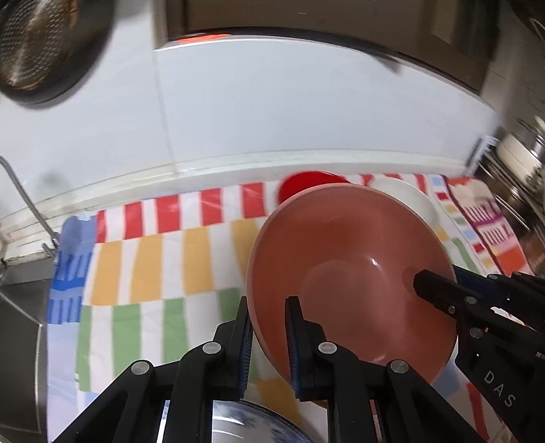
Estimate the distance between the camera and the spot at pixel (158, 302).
23.6 centimeters
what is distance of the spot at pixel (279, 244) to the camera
12.6 centimeters
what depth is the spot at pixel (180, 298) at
24.2 centimeters
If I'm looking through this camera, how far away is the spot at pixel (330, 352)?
6.8 centimeters
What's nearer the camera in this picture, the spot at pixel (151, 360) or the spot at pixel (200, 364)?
The spot at pixel (200, 364)
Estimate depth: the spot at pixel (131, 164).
30.6 centimeters
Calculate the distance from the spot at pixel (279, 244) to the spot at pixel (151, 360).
19.1 centimeters
